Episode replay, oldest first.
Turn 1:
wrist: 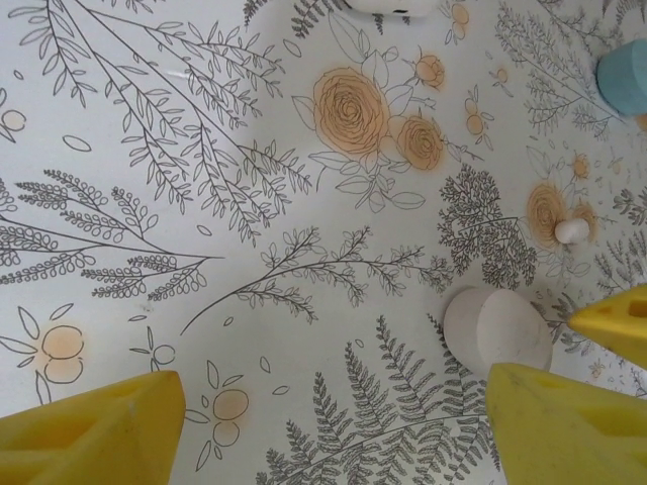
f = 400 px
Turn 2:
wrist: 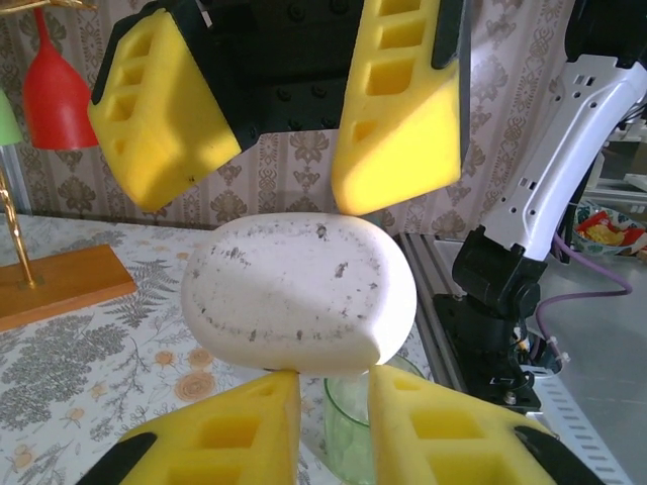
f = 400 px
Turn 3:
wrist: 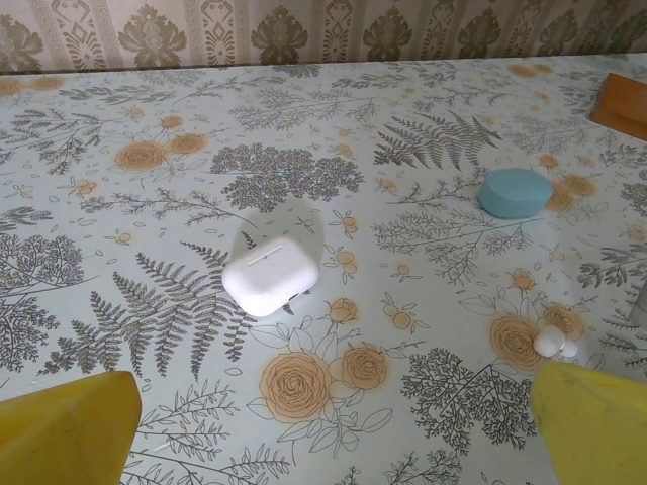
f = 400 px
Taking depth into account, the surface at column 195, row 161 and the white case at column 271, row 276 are 15.4 cm apart.
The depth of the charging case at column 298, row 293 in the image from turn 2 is 8.8 cm.
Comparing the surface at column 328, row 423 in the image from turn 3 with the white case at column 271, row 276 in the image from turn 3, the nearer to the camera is the surface at column 328, row 423 in the image from turn 3.
